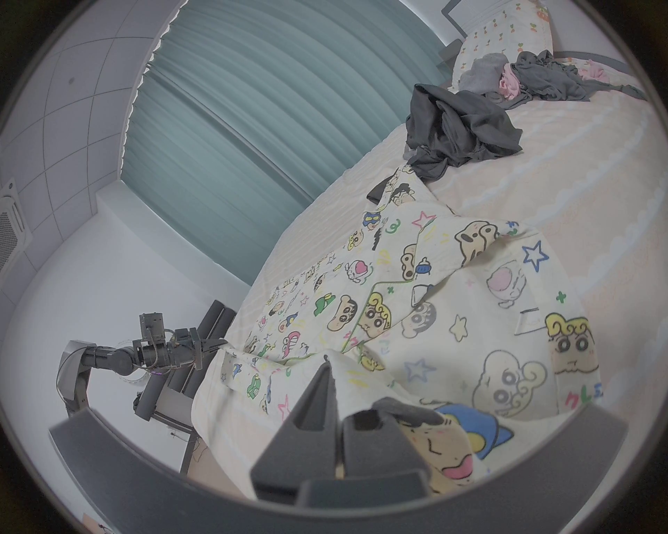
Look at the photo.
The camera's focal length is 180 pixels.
Given 7 inches, is the point at (466, 312) nearer the camera than that? Return a boolean.
Answer:
true
Given 1.9 inches, is the point at (456, 372) nearer the camera than that? Return a boolean.
Answer:
false
Given 22 inches, is the point at (229, 419) nearer the camera than that? Return a boolean.
Answer:
true
Given 120 inches, is the point at (251, 182) nearer the camera than that? Return a boolean.
Answer:
true
Given 5 inches, is the point at (319, 306) nearer the camera than that? Return a boolean.
Answer:
false
Given 14 inches, is the point at (475, 203) nearer the camera than that? Return a boolean.
Answer:
true
The point at (185, 234): more than 30 inches from the lens or not? Return a boolean.
Answer:
true
